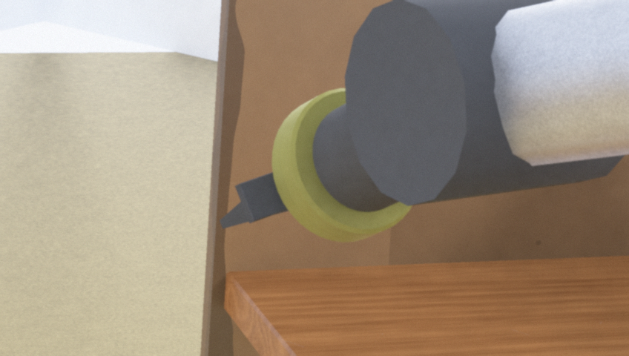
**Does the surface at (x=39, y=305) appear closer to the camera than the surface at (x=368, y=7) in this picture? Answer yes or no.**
no

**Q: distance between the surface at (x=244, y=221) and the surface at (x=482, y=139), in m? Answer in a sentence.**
The distance is about 0.28 m.

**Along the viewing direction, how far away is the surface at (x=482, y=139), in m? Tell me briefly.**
Maybe 1.00 m.

